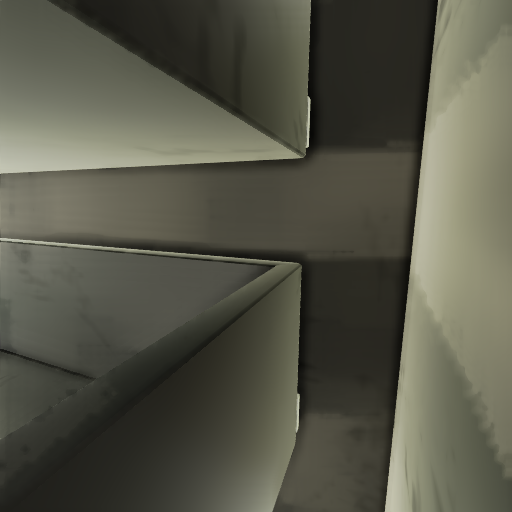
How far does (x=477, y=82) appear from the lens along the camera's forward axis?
66mm

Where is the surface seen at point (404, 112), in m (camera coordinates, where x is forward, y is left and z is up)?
(0.143, -0.073, 0.070)

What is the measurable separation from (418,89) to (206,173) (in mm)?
123

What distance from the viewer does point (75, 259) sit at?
21.1cm

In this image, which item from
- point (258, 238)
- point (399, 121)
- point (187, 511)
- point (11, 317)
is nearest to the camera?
point (187, 511)

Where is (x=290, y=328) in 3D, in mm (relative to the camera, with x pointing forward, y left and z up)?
(145, -17, -36)

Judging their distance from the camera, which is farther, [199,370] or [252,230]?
[252,230]

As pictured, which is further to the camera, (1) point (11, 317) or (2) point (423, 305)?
(1) point (11, 317)

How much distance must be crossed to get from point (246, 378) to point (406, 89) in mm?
149

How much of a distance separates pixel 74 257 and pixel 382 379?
0.723 feet

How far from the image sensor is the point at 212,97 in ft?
0.212

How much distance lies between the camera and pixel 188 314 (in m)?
0.181

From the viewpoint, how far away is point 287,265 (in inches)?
6.04

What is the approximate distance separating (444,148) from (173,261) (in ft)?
0.474

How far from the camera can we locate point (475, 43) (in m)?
0.069

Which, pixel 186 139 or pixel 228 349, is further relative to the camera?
pixel 186 139

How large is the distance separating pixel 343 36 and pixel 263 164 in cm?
7.4

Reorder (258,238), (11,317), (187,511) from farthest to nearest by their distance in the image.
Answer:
(11,317) > (258,238) > (187,511)

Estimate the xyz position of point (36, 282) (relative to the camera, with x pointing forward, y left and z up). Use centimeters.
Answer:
(23.3, 17.5, -2.1)

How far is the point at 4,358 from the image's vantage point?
10.05 inches

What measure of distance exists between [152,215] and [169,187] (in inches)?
1.00

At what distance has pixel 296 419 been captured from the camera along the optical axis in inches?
7.01

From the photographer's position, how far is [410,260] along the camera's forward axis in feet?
0.501
